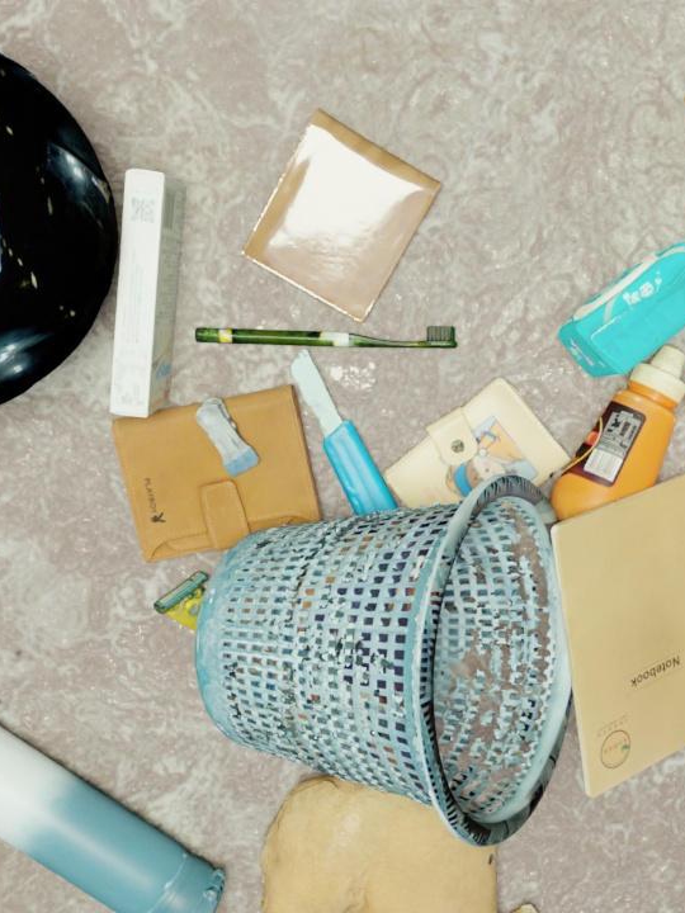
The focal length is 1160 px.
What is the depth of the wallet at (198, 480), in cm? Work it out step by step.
Opposite edges: (125, 490), (308, 454)
Real span across the view ≈ 13.3 cm
Span in the image = sqrt((308 - 125)^2 + (490 - 454)^2) = 187 px
Distance = focal length * real span / span in the image = 1160 * 13.3 / 187 = 82.5 cm
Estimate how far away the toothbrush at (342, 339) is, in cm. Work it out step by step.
Opposite edges: (193, 336), (456, 337)
Real span across the view ≈ 18.7 cm
Span in the image = sqrt((456 - 193)^2 + (337 - 336)^2) = 263 px
Distance = focal length * real span / span in the image = 1160 * 18.7 / 263 = 82.5 cm
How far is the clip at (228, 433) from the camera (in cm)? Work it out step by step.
Opposite edges: (202, 403), (247, 471)
Real span across the view ≈ 5.7 cm
Span in the image = sqrt((247 - 202)^2 + (471 - 403)^2) = 82 px
Distance = focal length * real span / span in the image = 1160 * 5.7 / 82 = 80.6 cm
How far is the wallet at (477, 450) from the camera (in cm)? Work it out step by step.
Opposite edges: (399, 505), (532, 410)
Real span across the view ≈ 11.9 cm
Span in the image = sqrt((532 - 399)^2 + (505 - 410)^2) = 163 px
Distance = focal length * real span / span in the image = 1160 * 11.9 / 163 = 84.7 cm
